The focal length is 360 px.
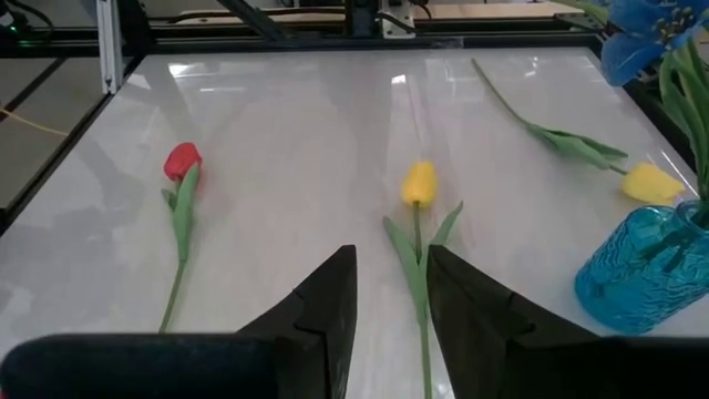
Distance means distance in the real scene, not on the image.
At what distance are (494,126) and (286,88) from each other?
0.293 m

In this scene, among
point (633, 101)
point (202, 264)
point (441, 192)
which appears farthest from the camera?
point (633, 101)

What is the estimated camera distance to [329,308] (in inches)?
2.59

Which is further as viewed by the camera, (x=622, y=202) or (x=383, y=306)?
(x=622, y=202)

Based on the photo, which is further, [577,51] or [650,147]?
[577,51]

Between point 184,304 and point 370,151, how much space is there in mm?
250

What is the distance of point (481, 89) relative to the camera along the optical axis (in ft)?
1.644

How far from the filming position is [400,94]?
0.499 metres

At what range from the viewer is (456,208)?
1.102ft

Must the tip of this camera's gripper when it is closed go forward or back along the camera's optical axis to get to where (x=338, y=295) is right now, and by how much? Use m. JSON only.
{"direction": "back", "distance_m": 0.038}

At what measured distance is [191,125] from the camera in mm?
466

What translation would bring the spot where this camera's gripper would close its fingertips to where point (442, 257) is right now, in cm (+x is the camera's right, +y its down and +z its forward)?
(1.2, -0.3, -1.5)

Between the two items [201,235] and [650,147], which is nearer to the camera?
[201,235]

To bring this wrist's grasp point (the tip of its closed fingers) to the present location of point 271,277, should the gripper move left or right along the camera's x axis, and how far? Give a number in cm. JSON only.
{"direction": "left", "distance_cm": 8.8}

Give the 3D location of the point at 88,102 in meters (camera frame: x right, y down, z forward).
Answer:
(-0.393, -0.142, 0.512)

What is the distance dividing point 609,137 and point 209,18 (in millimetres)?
675

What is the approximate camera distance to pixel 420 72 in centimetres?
53.4

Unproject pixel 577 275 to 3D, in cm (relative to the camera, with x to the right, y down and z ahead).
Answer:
(18.7, 6.4, 30.3)

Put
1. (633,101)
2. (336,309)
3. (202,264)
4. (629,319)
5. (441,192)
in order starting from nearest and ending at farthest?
1. (336,309)
2. (629,319)
3. (202,264)
4. (441,192)
5. (633,101)

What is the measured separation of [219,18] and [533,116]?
22.30 inches

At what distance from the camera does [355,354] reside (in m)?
0.272

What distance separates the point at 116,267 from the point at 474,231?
0.338m

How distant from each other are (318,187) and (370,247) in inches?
3.71

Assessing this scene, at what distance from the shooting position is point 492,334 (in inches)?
2.45

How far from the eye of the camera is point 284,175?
400 millimetres

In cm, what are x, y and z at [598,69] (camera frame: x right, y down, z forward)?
(35.8, -19.6, 52.8)

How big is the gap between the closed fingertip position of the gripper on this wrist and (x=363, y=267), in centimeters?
21.7
